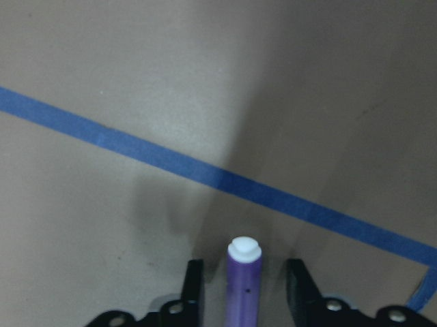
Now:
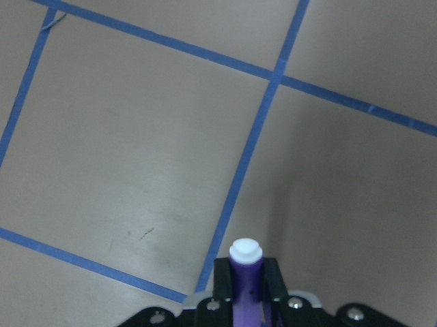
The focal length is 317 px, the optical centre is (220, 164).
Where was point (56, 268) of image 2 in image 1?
[141, 184]
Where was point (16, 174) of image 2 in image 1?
out of view
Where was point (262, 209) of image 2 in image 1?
out of view
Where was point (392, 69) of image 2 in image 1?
out of view
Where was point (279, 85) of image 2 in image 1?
out of view
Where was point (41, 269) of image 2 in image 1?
[108, 186]
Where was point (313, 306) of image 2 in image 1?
on the gripper
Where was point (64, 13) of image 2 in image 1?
out of view
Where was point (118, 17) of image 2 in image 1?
out of view
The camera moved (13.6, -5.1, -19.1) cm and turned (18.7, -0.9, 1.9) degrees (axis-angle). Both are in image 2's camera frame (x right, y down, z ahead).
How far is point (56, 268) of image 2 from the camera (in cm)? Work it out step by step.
Same point in image 1: (141, 184)
Lens distortion: small
With the camera's turn undone = (141, 184) rotated by (-18.7, 0.9, -1.9) degrees = (143, 297)
Shift in x = 143 - 56 = 87 px
Pixels from centre = 143 - 220 = -77 px
Depth = (focal length × move right - pixels from centre × move ahead) / shift = (317 × 13.6 - (-77) × (-19.1)) / 87 = (4311.2 - 1470.7) / 87 = 2840.5 / 87 = 32.6 cm
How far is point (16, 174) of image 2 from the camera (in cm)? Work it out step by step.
Same point in image 1: out of view, so can't triangulate
Depth ≈ 32.6 cm
